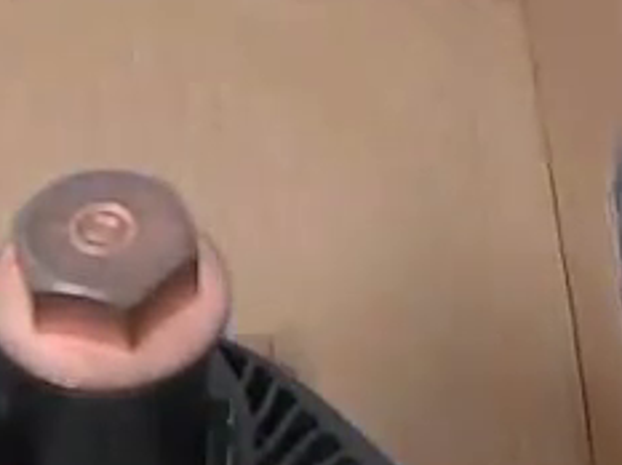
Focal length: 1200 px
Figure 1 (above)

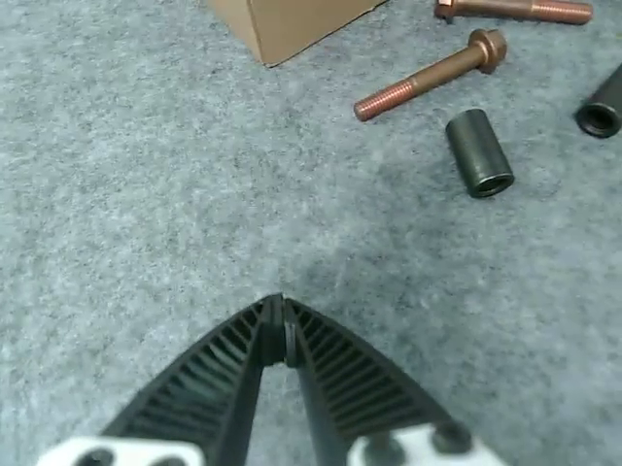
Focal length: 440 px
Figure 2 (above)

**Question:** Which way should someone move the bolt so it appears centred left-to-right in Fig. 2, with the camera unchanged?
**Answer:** left

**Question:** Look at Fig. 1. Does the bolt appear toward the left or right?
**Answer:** left

